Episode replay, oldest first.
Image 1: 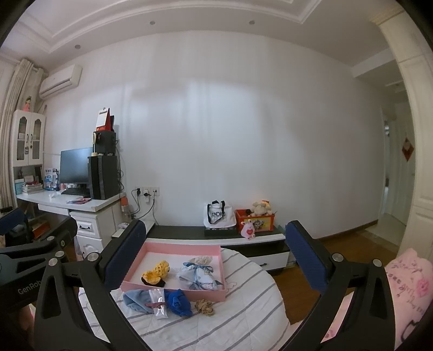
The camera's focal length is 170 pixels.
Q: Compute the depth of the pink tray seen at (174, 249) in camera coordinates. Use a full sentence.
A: Along the camera's viewing axis, the pink tray seen at (174, 249) is 0.59 m out.
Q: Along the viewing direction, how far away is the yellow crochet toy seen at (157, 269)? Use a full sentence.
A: The distance between the lens and the yellow crochet toy seen at (157, 269) is 0.41 m.
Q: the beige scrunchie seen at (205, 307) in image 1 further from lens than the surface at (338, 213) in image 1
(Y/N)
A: N
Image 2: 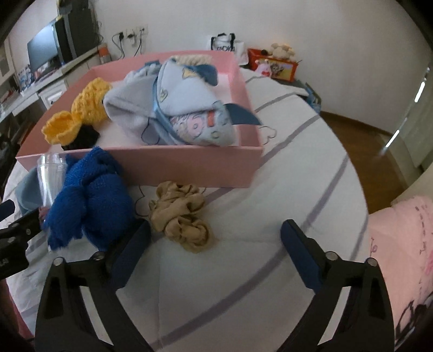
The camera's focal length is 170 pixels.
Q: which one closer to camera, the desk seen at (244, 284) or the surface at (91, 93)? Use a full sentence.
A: Comparing how far the desk seen at (244, 284) and the surface at (91, 93) are from the camera, the nearer is the desk seen at (244, 284).
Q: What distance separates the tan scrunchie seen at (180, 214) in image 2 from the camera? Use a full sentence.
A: From where the picture was taken, the tan scrunchie seen at (180, 214) in image 2 is about 0.10 m away.
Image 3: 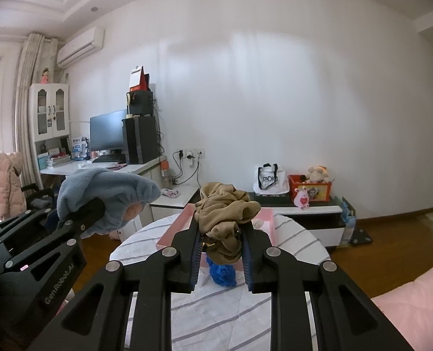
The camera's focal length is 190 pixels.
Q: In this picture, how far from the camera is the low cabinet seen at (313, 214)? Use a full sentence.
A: The camera is separated from the low cabinet seen at (313, 214) by 1.27 m.
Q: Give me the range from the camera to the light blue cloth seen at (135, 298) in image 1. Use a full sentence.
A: The light blue cloth seen at (135, 298) in image 1 has a depth from the camera of 0.30 m.
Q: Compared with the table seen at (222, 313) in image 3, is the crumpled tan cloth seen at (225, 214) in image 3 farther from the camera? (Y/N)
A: N
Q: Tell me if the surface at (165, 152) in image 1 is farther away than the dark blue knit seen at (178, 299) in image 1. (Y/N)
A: Y
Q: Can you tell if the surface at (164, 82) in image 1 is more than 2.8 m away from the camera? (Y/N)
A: N
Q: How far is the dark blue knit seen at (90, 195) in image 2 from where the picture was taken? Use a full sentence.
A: From the look of it, the dark blue knit seen at (90, 195) in image 2 is 0.08 m from the camera.
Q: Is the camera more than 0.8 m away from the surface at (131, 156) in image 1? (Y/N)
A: Y
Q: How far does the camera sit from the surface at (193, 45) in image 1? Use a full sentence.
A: Seen from the camera, the surface at (193, 45) in image 1 lies at a depth of 1.47 m.
